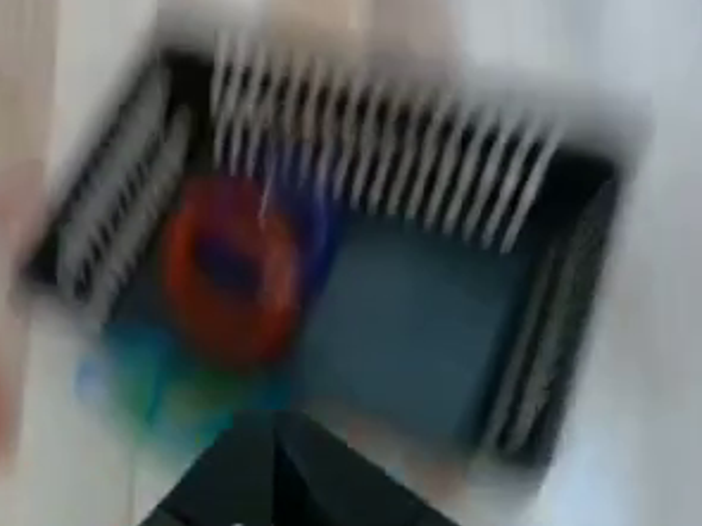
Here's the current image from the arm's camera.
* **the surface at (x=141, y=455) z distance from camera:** 10.1 inches
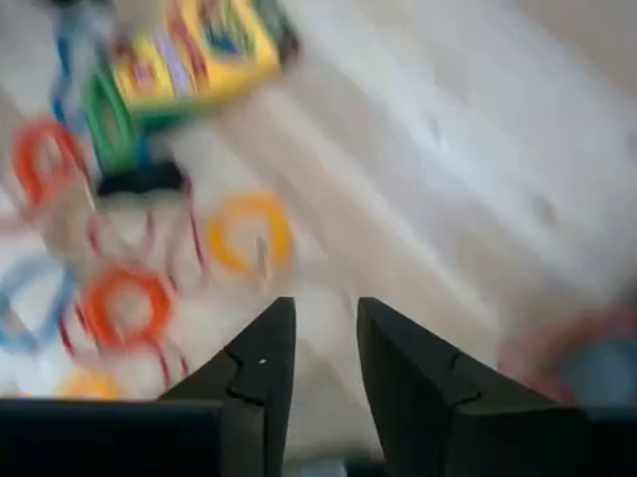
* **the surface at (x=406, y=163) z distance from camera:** 9.9 inches
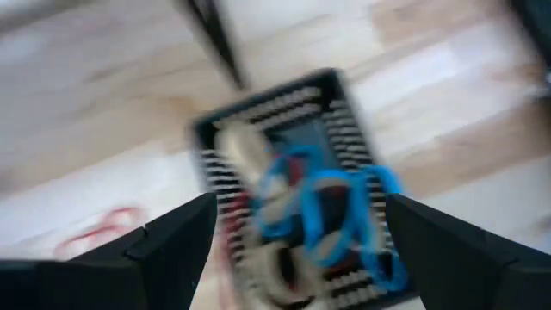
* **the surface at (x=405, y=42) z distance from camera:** 9.6 inches
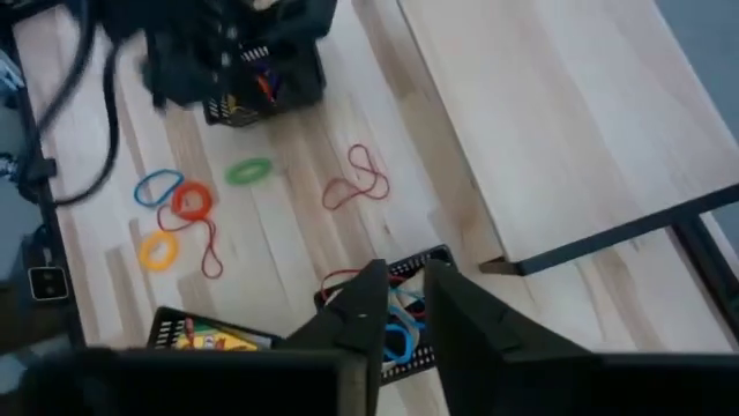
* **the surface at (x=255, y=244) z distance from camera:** 18.8 inches
